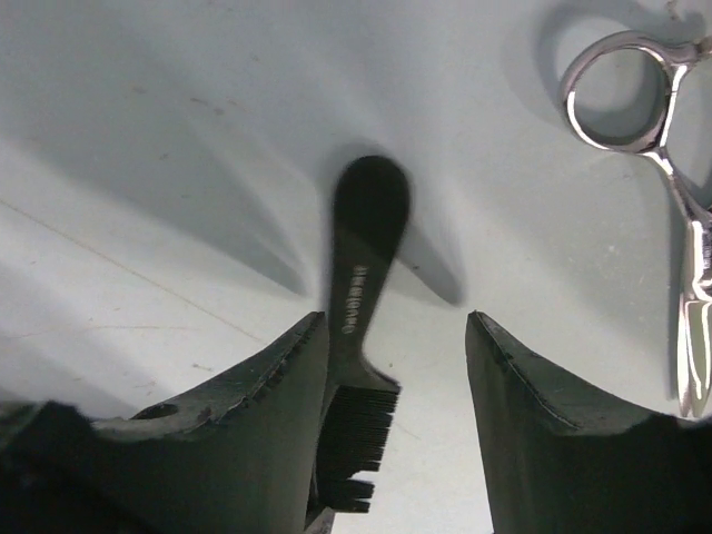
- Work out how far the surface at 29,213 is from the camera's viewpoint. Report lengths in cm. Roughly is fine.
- about 15 centimeters
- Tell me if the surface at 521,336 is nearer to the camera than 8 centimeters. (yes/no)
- no
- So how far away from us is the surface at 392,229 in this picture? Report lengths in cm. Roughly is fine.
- about 14 centimeters
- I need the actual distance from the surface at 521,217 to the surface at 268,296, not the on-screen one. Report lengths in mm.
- about 84 millimeters
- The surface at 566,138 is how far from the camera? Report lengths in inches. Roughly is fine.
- about 4 inches
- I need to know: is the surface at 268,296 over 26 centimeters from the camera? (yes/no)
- no
